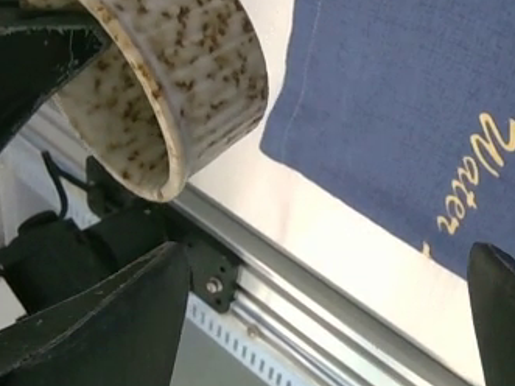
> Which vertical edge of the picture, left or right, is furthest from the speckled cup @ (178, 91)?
right
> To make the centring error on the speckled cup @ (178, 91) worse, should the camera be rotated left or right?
right
